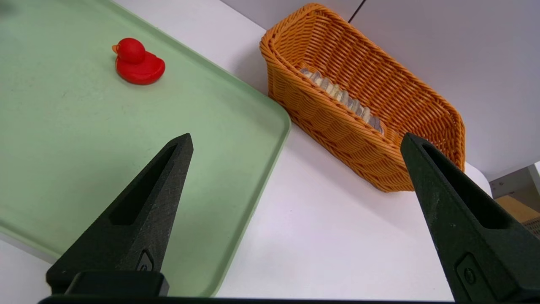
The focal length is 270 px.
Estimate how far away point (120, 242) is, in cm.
6.5
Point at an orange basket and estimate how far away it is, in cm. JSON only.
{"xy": [312, 41], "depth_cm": 43.5}
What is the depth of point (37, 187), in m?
0.220
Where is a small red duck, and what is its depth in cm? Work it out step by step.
Position in the image: (139, 66)
Endpoints: (123, 78), (145, 50)
Span in pixels = √((145 - 123)² + (78 - 50)²) = 36 px
True span ≈ 3.9 cm
Distance from the camera = focal length × true span / span in pixels = 270 × 3.9 / 36 = 29.2 cm
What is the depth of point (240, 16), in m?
0.468
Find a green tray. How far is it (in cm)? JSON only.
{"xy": [89, 123], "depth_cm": 26.3}
